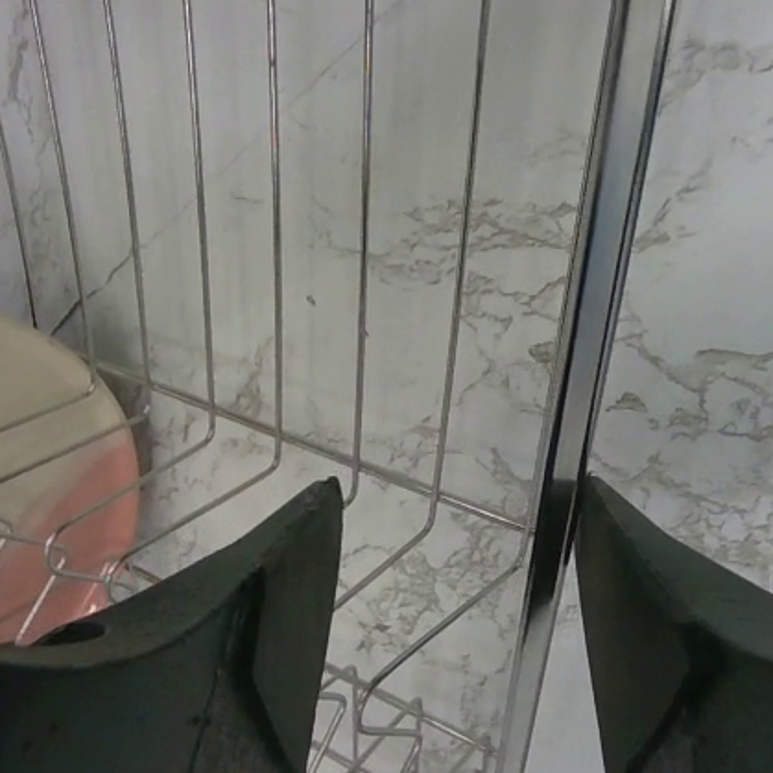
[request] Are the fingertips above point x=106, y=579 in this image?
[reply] yes
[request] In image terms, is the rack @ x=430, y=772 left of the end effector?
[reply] yes
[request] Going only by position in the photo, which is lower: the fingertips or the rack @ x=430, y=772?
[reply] the rack @ x=430, y=772
